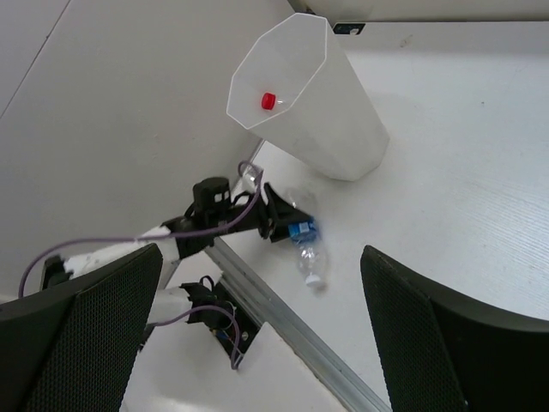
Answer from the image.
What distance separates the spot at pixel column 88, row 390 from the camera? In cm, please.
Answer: 9.3
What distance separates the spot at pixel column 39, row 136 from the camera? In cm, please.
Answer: 70.4
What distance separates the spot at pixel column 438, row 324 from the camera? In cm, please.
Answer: 7.9
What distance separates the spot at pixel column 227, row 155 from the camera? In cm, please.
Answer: 101.6
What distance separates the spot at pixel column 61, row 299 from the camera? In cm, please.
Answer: 8.4
